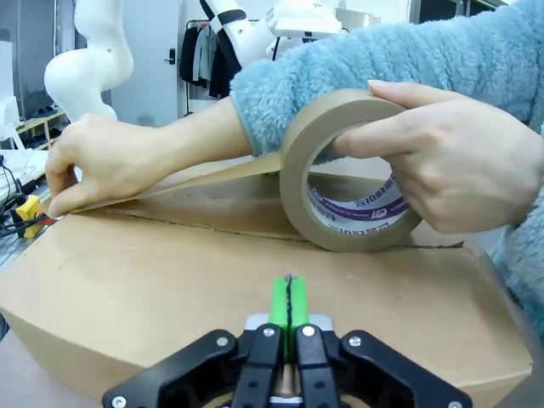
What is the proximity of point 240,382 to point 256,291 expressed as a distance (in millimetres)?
92

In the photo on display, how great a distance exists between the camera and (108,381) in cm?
14.1

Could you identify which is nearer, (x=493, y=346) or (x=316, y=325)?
(x=316, y=325)

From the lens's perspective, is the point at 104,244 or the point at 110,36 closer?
the point at 104,244

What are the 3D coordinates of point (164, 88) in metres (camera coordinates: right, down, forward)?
(-1.366, -1.559, 3.476)

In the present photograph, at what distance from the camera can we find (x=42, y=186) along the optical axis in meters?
0.77

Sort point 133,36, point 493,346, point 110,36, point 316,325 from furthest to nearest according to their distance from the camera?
point 133,36
point 110,36
point 493,346
point 316,325

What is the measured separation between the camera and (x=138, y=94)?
3.50m

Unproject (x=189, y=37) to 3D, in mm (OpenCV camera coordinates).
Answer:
(-1012, -2122, 3190)

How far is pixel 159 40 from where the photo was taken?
3.16m

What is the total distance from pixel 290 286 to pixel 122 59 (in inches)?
27.56

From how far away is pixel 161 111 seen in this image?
3631 mm

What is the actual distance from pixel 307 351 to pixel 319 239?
0.12m

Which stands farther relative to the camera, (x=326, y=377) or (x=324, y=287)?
(x=324, y=287)

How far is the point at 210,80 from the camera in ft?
11.44

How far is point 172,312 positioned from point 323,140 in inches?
5.30

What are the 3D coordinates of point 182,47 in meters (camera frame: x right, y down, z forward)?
(-1.102, -2.022, 3.242)

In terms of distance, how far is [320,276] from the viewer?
18.7 centimetres

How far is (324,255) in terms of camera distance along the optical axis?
0.21 m

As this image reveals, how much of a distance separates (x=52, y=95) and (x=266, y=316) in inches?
23.85

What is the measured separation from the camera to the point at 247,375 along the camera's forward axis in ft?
0.27

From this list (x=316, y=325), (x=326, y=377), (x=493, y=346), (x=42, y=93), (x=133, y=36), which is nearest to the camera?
(x=326, y=377)

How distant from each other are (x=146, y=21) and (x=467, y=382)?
415.1 centimetres
